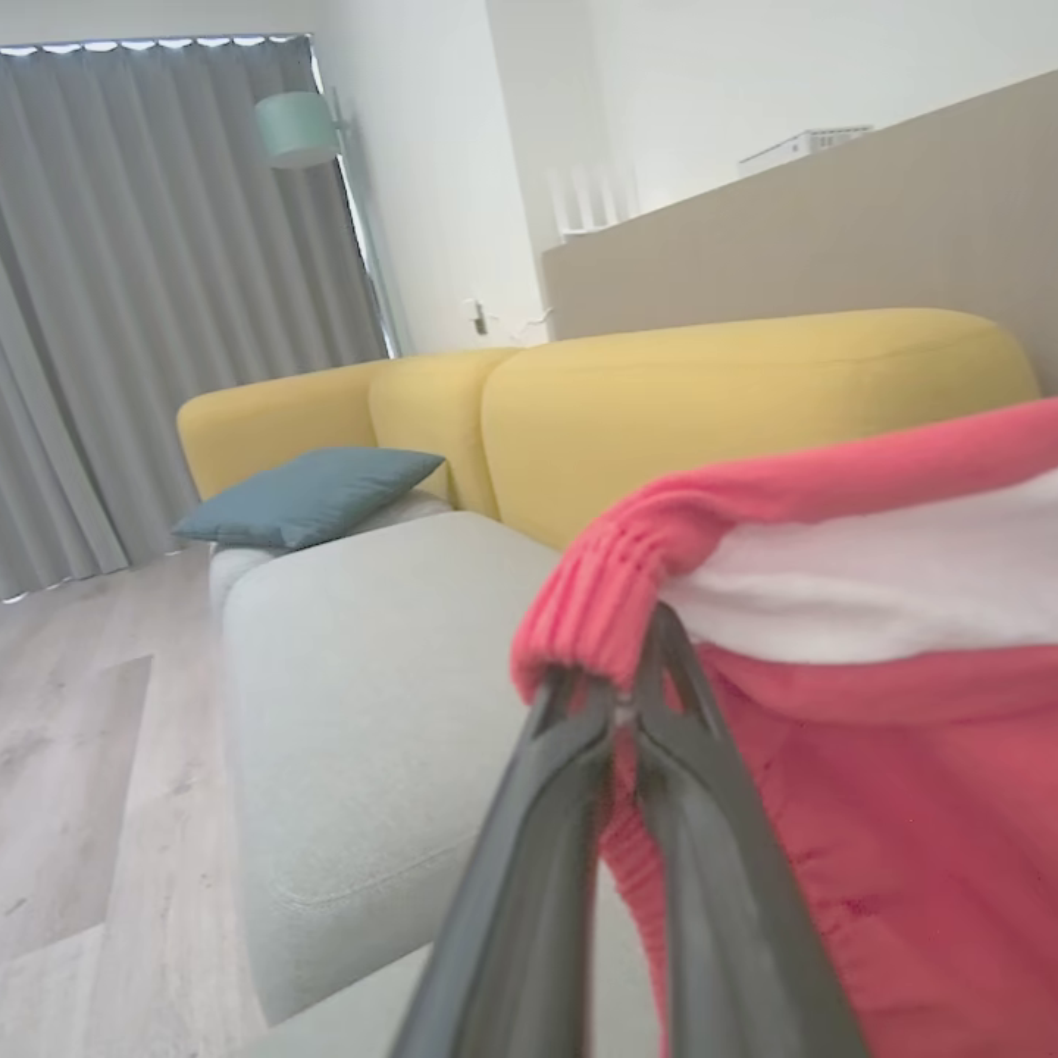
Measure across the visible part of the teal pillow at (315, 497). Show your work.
Actual span ~ 52.4 cm
Endpoints: (213, 541), (424, 452)
Span in pixels = sqrt((424 - 213)**2 + (541 - 452)**2) = 229 px
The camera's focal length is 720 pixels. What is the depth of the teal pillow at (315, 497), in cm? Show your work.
Distance = focal length * actual span / span in pixels = 720 * 52.4 / 229 = 164.8 cm
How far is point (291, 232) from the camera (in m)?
3.238
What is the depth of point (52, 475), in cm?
296.3
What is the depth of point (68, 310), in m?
2.894
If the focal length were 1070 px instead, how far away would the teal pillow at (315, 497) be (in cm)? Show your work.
Distance = focal length * actual span / span in pixels = 1070 * 52.4 / 229 = 244.8 cm
